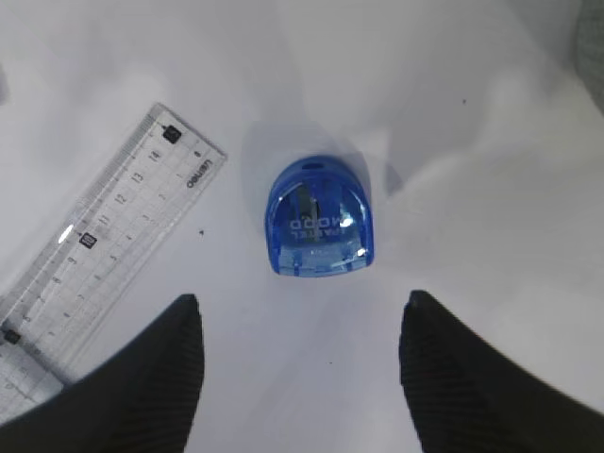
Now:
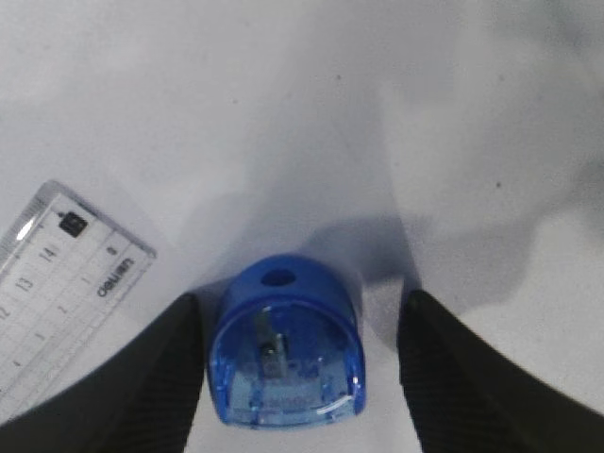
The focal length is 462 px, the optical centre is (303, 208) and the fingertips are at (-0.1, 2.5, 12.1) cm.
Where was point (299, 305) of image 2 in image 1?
[328, 179]
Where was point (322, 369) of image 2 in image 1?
[343, 234]
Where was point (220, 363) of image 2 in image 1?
[273, 230]
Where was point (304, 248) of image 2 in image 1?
[330, 152]
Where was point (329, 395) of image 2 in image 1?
[349, 254]
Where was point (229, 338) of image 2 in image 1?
[279, 208]
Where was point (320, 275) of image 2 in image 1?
[342, 167]
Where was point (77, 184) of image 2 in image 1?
[176, 104]
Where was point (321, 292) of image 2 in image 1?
[343, 175]
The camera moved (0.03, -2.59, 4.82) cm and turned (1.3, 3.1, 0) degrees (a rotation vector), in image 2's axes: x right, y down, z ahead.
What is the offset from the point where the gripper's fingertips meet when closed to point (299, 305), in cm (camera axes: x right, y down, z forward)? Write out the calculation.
Match in image 1: (328, 179)
Lens distortion: small
Without the rotation = (328, 179) rotated by (-1.3, -3.1, 0) degrees = (303, 190)
Disparity in y = 190 - 305 = -115 px
Pixels from centre = 190 - 208 = -18 px
Depth = (focal length * move down - pixels from centre * move ahead) / disparity = (462 * (-2.59) - (-18) * 4.82) / (-115) = (-1196.58 - (-86.76)) / (-115) = -1109.82 / (-115) = 9.7 cm
Right of the camera = (x - centre x) * depth / focal length = (299 - 303) * 9.7 / 462 = -0.1 cm
Down from the camera = (y - centre y) * depth / focal length = (305 - 208) * 9.7 / 462 = 2.0 cm
Offset = (right, down, depth) - fingertips = (-0.1, 2.0, 9.7) - (-0.1, 2.5, 12.1) = (0.0, -0.5, -2.4) cm
Would closing now pinch that exact spot? maybe
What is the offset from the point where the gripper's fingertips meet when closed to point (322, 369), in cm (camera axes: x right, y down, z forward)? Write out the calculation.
Match in image 1: (343, 234)
Lens distortion: small
Without the rotation = (343, 234) rotated by (-1.3, -3.1, 0) degrees = (318, 244)
Disparity in y = 244 - 369 = -125 px
Pixels from centre = 244 - 208 = 36 px
Depth = (focal length * move down - pixels from centre * move ahead) / disparity = (462 * (-2.59) - 36 * 4.82) / (-125) = (-1196.58 - 173.52) / (-125) = -1370.1 / (-125) = 11.0 cm
Right of the camera = (x - centre x) * depth / focal length = (322 - 303) * 11.0 / 462 = 0.5 cm
Down from the camera = (y - centre y) * depth / focal length = (369 - 208) * 11.0 / 462 = 3.8 cm
Offset = (right, down, depth) - fingertips = (0.5, 3.8, 11.0) - (-0.1, 2.5, 12.1) = (0.6, 1.3, -1.1) cm
Would closing now pinch that exact spot? yes
